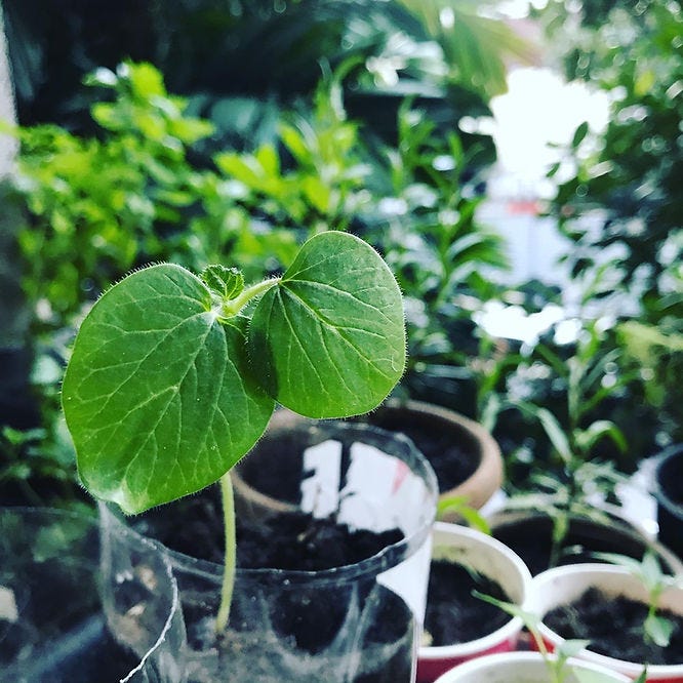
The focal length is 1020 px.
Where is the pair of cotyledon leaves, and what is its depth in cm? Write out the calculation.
Location: (223, 367)
Edges: (72, 432), (398, 293)
Size in the image = sqrt((398 - 72)^2 + (432 - 293)^2) = 354 px
Physical size ≈ 9.2 cm
Distance from the camera = focal length * physical size / size in the image = 1020 * 9.2 / 354 = 26.5 cm
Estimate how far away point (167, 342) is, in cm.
26.3
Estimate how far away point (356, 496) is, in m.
0.390
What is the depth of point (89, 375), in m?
0.258
